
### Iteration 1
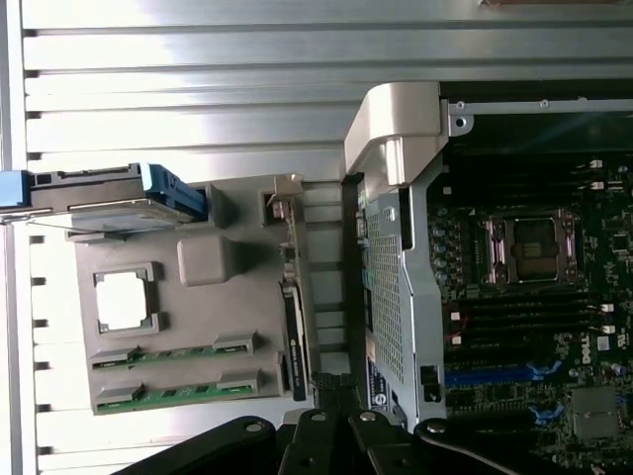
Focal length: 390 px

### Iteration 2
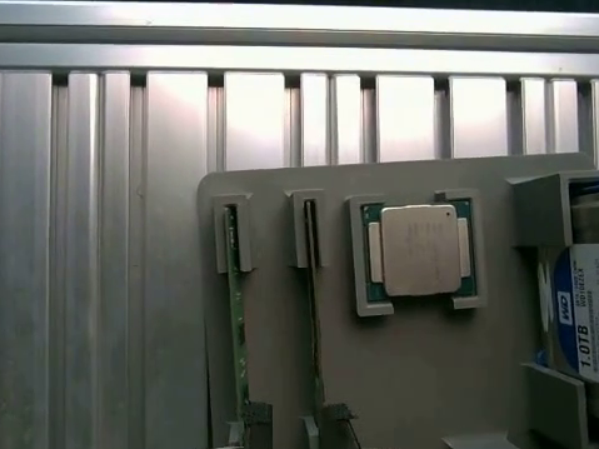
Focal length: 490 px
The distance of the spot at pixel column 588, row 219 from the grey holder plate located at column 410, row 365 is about 0.105m.
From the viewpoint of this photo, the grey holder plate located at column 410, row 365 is 0.249m away.

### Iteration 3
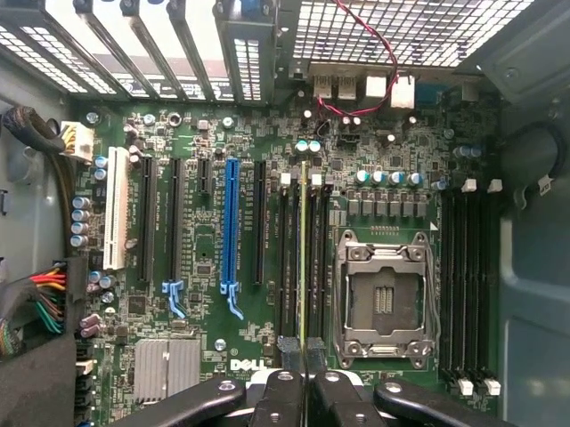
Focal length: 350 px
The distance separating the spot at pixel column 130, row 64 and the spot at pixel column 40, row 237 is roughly 0.129m.
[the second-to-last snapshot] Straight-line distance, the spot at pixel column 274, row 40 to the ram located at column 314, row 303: 0.141m.

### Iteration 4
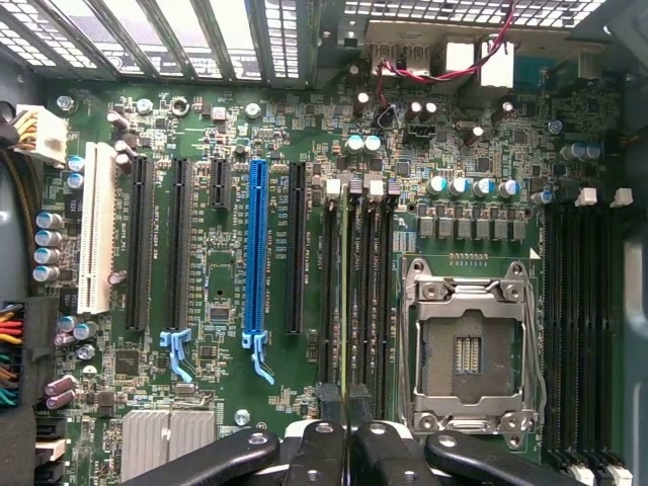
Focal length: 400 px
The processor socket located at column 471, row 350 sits 0.218m from the camera.
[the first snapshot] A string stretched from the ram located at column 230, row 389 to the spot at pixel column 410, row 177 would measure 0.248m.
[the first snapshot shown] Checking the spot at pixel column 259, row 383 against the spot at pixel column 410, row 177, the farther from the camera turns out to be the spot at pixel column 259, row 383.

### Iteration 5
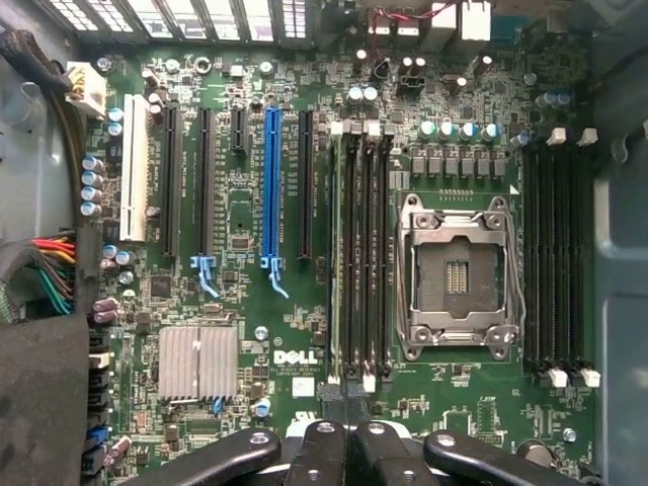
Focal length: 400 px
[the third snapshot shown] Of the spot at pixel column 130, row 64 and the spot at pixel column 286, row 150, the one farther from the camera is the spot at pixel column 286, row 150.

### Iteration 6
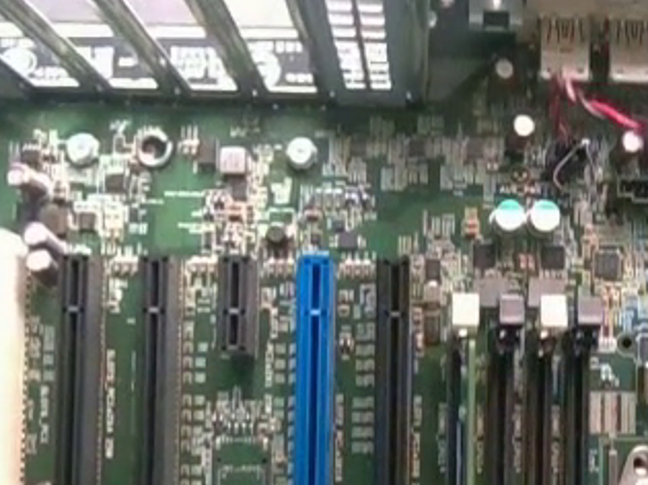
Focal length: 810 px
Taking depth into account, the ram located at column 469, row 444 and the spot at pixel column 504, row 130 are 0.088m apart.
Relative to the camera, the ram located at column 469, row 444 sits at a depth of 0.188m.
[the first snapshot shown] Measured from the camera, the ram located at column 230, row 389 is 0.347m away.
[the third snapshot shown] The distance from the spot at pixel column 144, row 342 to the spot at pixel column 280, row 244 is 0.120m.
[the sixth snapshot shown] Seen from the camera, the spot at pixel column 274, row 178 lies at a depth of 0.228m.
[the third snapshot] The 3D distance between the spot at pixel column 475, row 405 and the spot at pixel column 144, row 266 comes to 0.271m.
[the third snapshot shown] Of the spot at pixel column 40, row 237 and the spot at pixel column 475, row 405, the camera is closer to the spot at pixel column 40, row 237.
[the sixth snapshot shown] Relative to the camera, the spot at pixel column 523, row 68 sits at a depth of 0.223m.
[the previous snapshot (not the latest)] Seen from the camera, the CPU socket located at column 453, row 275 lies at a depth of 0.250m.
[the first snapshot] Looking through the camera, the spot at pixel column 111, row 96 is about 0.376m away.
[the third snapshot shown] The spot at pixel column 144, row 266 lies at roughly 0.248m from the camera.
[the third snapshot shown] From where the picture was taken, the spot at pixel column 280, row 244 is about 0.262m away.
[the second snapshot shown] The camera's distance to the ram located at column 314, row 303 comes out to 0.226m.
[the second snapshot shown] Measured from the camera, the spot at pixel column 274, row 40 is 0.263m away.
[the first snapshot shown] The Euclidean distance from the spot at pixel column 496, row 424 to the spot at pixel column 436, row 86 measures 0.318m.
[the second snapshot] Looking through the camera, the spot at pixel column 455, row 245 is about 0.240m away.
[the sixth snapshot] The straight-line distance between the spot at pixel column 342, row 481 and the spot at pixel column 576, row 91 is 0.121m.
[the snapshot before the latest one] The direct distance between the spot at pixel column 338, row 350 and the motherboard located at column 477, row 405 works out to 0.096m.
